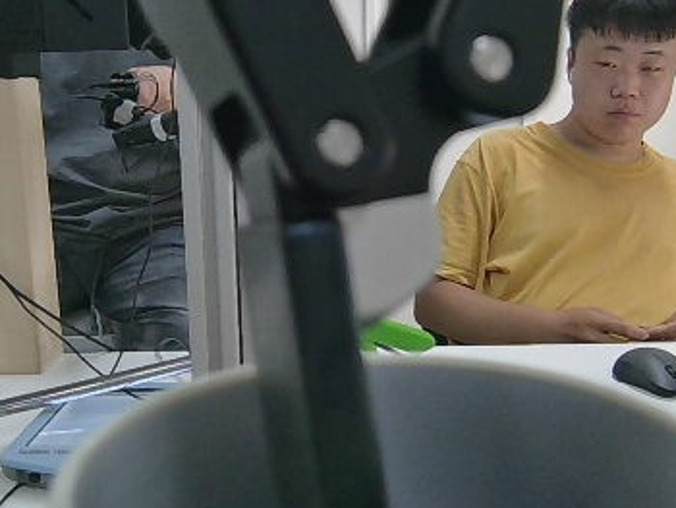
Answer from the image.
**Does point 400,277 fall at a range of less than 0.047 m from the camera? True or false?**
false

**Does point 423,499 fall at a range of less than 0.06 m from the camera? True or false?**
false

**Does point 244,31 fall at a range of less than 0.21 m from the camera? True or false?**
true

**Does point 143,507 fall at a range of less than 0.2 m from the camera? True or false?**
true

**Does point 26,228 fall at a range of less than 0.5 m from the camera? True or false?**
false

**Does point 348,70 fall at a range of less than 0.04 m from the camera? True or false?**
false

